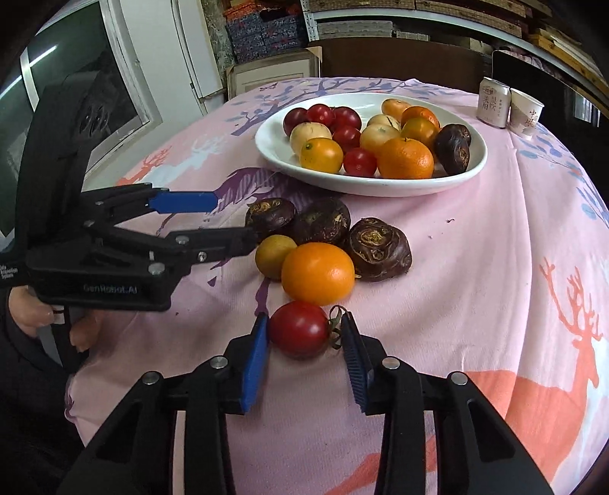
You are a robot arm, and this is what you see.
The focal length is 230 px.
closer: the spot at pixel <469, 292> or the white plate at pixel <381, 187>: The spot at pixel <469, 292>
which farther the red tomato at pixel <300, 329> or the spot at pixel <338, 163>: The spot at pixel <338, 163>
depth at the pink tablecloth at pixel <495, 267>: 12.4 centimetres
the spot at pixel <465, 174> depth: 13.9 centimetres
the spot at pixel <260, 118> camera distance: 36.8 centimetres
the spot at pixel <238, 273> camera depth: 16.4 centimetres
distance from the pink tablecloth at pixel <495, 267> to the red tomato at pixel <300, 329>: 13.9 centimetres
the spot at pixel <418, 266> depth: 14.2 centimetres
